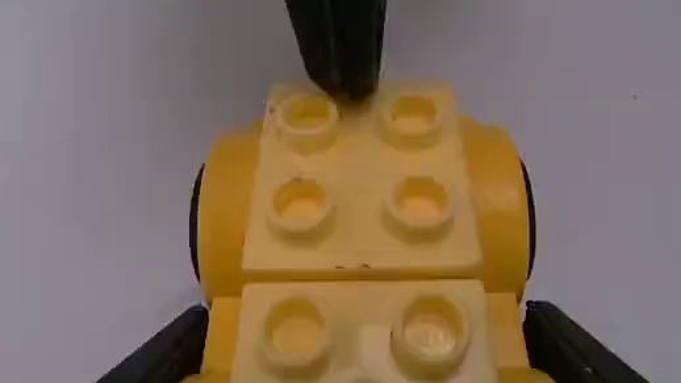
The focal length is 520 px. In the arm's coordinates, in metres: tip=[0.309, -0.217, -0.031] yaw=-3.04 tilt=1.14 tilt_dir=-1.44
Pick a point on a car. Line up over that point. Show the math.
Car: at (363, 220)
Spot straight below the gripper: (371, 333)
Offset right in the image ≈ 0.002 m
Offset up in the image ≈ 0.005 m
Image right, in the arm's axes = (cos(yaw), sin(yaw)) = (cos(-3.04), sin(-3.04)) = (-0.995, -0.101)
Image up, in the arm's axes = (-sin(yaw), cos(yaw)) = (0.101, -0.995)
Move = offset right · image right + offset up · image up = 0.002 · (-0.995, -0.101) + 0.005 · (0.101, -0.995) = (-0.001, -0.005) m
Target = tip + move = (0.309, -0.217) + (-0.001, -0.005) = (0.308, -0.222) m
Length of the move = √((-0.001)² + (-0.005)²) = 0.005 m
Already lined up (within 0.02 m)? 0.005 < 0.02, so yes
